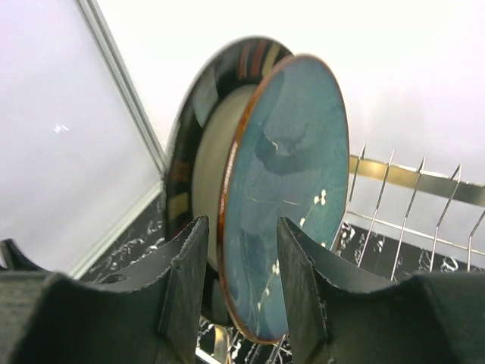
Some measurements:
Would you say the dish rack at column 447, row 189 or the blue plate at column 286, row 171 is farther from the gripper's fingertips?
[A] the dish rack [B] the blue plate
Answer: [A]
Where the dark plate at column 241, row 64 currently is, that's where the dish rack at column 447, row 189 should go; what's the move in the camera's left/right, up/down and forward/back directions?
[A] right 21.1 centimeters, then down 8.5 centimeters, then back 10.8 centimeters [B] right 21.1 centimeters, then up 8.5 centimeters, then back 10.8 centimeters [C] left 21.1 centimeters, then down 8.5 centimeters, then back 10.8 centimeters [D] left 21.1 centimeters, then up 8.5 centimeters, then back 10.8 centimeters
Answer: [D]
